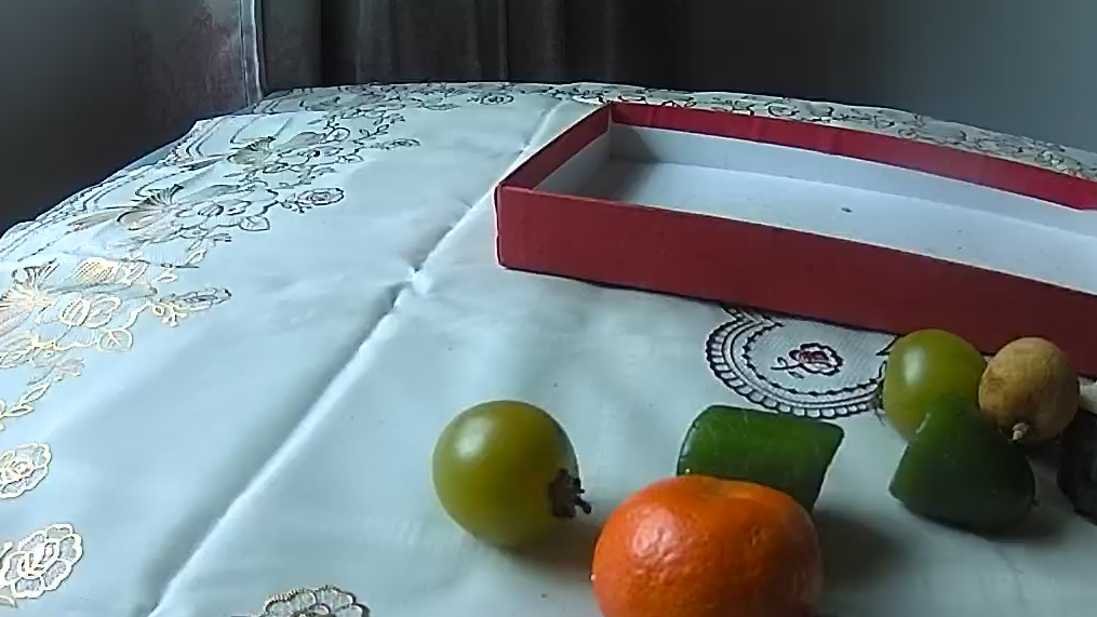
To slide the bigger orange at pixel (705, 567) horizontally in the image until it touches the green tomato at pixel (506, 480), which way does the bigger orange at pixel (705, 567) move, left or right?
left

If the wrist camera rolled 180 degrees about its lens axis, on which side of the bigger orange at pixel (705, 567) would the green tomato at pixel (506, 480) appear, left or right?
right

